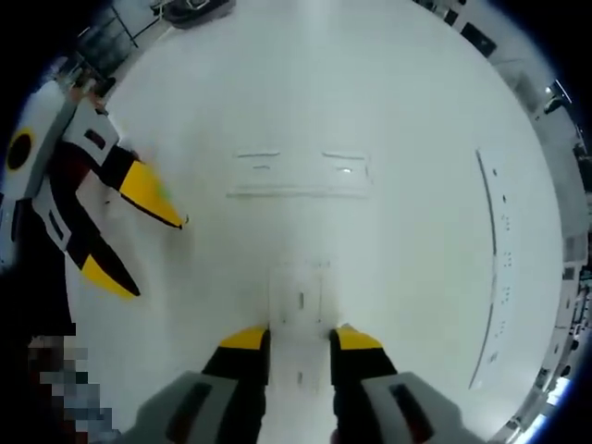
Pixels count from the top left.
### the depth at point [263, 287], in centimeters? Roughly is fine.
Around 12 centimeters

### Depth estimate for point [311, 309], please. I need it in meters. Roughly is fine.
Around 0.12 meters

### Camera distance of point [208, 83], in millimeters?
Around 145 millimeters

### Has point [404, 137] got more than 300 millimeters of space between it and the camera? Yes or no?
No

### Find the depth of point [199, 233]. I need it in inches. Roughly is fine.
Around 5 inches

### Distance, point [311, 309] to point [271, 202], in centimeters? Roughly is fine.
Around 8 centimeters

